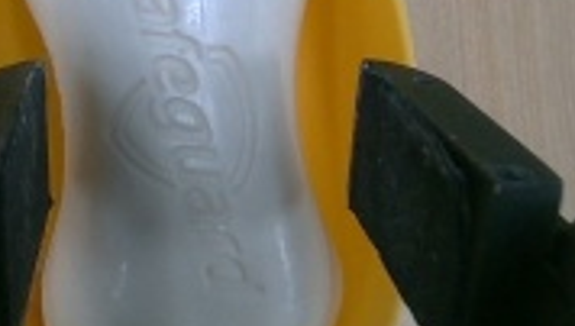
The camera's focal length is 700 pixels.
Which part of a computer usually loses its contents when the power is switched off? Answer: The RAM
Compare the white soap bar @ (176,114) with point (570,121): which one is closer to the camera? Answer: the white soap bar @ (176,114)
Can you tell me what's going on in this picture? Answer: Two dark gripper jaws are spread on either side of a white Safeguard soap bar that sits on something yellow, with a light wood-like surface at the upper right.
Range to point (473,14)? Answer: approximately 17.6cm
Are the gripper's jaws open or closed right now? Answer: The gripper is open, with a wide gap between its two jaws.
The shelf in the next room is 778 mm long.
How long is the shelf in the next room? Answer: 778 mm
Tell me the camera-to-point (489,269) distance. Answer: approximately 7.7cm
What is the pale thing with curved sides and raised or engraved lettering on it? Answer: It looks like a white bar of Safeguard soap.
